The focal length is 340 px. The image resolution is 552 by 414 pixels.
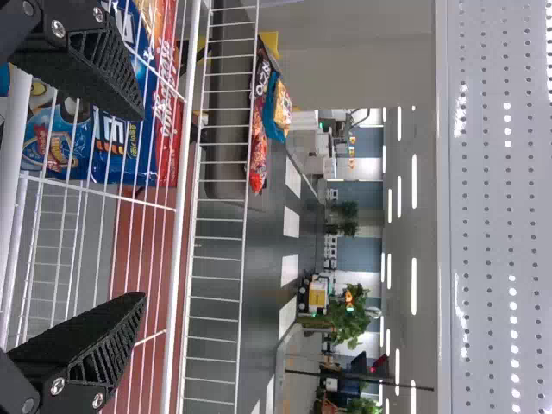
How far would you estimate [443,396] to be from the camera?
372 mm

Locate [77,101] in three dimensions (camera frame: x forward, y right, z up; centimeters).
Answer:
(38.5, -23.1, 11.9)

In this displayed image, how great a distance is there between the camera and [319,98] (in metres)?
2.126

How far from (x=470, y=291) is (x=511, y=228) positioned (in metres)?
0.085

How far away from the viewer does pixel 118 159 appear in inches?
16.86

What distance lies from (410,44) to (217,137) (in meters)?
1.098

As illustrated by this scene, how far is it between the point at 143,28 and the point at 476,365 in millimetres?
560

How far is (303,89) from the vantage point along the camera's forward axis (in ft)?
6.666

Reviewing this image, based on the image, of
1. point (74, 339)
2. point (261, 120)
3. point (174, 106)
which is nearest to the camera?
point (74, 339)

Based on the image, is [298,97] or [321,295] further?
[321,295]

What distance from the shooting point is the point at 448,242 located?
38.8 cm

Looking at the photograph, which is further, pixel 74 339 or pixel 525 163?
pixel 525 163

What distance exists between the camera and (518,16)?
1.336 feet

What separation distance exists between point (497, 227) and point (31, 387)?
42.4cm

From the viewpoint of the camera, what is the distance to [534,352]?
35.9 centimetres

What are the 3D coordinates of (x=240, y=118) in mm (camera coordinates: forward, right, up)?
(1266, -147, 323)

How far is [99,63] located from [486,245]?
1.328ft

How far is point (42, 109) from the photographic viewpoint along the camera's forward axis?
15.29 inches

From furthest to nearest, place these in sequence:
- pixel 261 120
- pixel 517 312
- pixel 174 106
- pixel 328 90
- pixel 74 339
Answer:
1. pixel 328 90
2. pixel 261 120
3. pixel 174 106
4. pixel 517 312
5. pixel 74 339

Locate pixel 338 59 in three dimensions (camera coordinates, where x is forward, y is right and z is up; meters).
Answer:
(1.746, 0.303, 0.755)

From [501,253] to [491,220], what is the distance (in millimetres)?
38

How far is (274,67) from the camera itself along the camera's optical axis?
1.567 m
